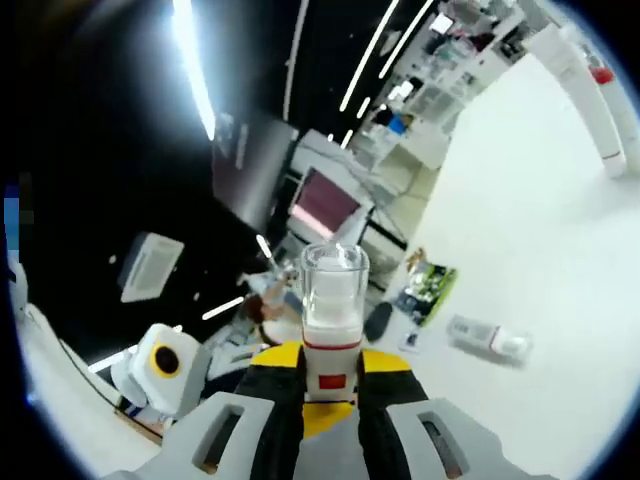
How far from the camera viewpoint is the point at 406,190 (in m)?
3.418

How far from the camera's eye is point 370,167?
3678 millimetres

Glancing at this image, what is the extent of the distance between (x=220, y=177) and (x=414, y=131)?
2392mm

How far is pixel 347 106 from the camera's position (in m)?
4.264

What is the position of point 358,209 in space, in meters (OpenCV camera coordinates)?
(0.083, -0.136, 0.694)

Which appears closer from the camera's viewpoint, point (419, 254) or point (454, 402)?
point (454, 402)

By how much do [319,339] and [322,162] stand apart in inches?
186.57

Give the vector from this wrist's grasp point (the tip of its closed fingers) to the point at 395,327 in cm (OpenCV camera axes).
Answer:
(11.4, 10.1, 27.0)

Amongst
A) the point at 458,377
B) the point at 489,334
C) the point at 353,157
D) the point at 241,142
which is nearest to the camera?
the point at 489,334

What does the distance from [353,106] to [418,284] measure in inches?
206.25

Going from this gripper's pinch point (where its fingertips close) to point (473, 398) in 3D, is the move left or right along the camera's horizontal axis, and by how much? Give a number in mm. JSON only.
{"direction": "right", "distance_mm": 145}

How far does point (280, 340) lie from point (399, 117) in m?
2.957

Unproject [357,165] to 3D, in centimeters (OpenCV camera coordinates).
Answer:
(47.1, -167.0, 391.6)

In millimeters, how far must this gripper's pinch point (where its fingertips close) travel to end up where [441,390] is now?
194

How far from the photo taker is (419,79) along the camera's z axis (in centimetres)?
332.5

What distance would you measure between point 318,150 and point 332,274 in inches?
191.26

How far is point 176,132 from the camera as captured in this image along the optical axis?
149.0cm

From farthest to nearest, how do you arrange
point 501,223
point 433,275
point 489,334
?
point 433,275 → point 501,223 → point 489,334

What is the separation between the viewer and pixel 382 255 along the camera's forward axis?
82.07 inches

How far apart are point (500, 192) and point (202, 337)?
16.958 feet

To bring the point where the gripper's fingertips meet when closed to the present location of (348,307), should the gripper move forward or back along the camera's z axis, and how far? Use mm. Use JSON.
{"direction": "back", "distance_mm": 37}

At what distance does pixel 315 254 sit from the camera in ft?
0.298

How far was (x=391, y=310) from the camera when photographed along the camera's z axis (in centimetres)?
44.9

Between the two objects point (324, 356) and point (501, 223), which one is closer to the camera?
point (324, 356)

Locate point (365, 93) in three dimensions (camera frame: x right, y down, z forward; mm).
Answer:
(767, -3775, 4034)

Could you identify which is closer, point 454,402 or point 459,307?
point 454,402

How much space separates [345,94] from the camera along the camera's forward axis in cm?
407.6
